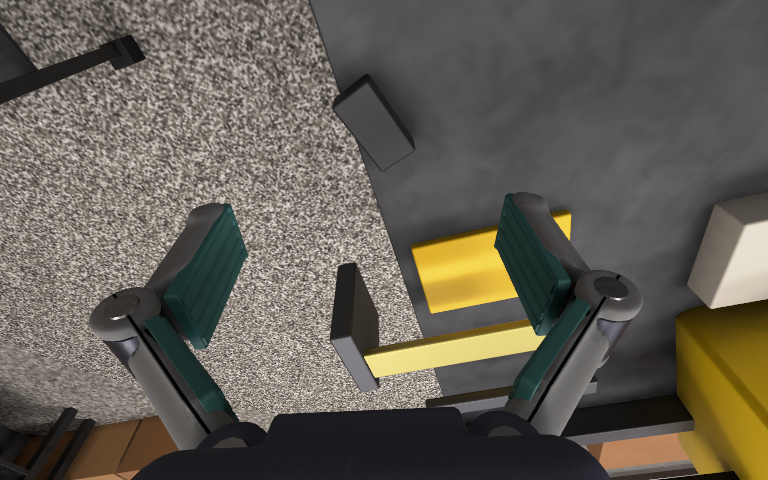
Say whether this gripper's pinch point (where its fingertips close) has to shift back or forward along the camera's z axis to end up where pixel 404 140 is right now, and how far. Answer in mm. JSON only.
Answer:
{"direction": "forward", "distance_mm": 79}

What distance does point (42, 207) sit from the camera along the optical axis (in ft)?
4.132

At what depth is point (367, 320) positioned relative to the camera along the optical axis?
29.0cm

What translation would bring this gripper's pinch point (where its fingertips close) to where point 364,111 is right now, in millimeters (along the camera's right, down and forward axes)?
(-6, -66, 68)

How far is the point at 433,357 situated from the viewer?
0.259 metres

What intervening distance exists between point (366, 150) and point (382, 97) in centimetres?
3.1

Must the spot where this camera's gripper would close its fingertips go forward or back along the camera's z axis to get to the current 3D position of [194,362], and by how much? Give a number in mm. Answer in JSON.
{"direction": "back", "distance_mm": 57}

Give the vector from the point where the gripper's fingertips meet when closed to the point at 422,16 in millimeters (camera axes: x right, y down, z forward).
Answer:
(25, -112, 56)

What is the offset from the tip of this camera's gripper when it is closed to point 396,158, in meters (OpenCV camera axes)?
(0.013, -0.044, 0.086)

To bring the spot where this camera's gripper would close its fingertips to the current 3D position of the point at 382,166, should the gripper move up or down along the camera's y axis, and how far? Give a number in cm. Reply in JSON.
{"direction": "up", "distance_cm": 4.0}

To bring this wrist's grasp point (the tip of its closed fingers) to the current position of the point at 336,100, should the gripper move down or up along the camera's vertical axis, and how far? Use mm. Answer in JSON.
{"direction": "up", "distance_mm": 73}

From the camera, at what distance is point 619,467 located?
165.9 centimetres

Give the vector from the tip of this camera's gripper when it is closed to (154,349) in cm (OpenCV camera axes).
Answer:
(-4.6, 3.1, -5.5)

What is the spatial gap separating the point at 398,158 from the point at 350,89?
0.048 metres

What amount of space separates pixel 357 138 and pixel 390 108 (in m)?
0.026

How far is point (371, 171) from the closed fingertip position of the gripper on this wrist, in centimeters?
11.8

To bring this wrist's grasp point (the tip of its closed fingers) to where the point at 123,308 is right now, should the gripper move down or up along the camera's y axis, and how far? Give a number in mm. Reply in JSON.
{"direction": "down", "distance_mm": 23}

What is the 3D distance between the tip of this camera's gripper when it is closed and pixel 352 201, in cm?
114.7

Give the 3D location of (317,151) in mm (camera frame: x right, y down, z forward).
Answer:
(-211, -281, 1153)

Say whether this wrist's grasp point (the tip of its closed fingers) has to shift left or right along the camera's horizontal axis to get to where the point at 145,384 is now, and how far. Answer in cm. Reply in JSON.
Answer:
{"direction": "left", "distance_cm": 5.0}
